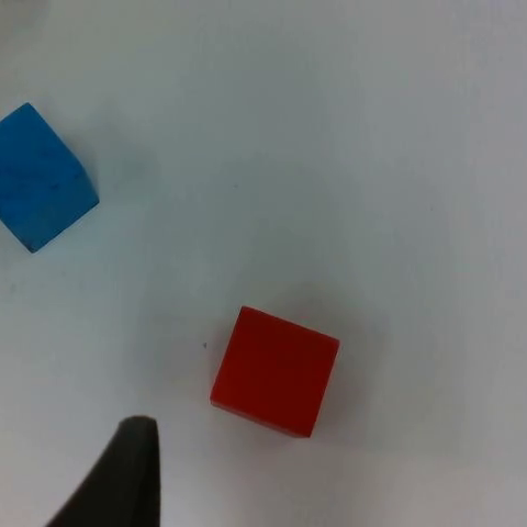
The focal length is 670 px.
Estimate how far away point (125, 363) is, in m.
0.363
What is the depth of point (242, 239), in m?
0.377
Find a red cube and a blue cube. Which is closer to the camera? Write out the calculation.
Red cube: at (276, 372), depth: about 30.9 cm
Blue cube: at (26, 177), depth: about 34.1 cm
Depths: 30.9 < 34.1
Answer: red cube
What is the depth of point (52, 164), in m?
0.342
